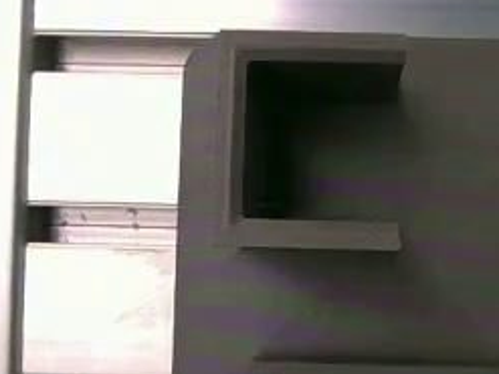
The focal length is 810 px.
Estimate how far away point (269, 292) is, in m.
0.179
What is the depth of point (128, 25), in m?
0.188
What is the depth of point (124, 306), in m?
0.186
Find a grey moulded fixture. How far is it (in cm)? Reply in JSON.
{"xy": [306, 100], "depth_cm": 17.5}
